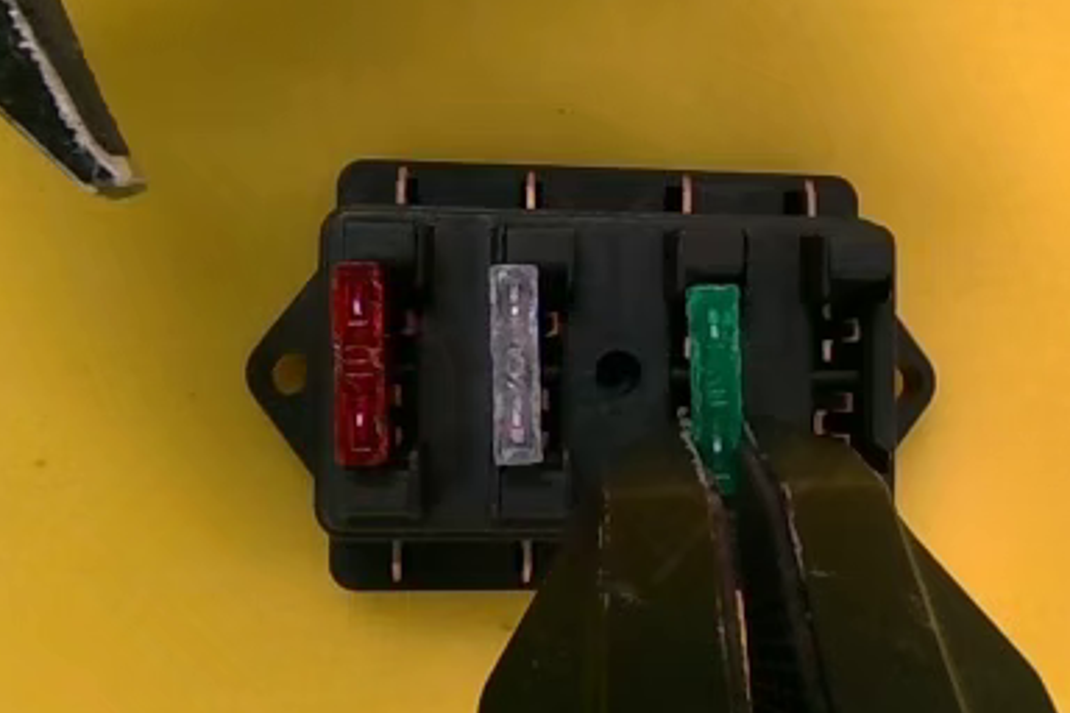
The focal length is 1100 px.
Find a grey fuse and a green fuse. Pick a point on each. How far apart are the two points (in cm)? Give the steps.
Grey fuse: at (519, 366), depth ≈ 11.2 cm
Green fuse: at (711, 382), depth ≈ 11.2 cm
Gap across the image ≈ 2.0 cm
Depth gap = 11.2 - 11.2 = 0.0 cm
Straight-line distance = √(gap across the image² + depth gap²) = √(2.0² + 0.0²) = 2.0 cm
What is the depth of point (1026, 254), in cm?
14.5
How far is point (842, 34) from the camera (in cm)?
14.5
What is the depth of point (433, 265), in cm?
11.5
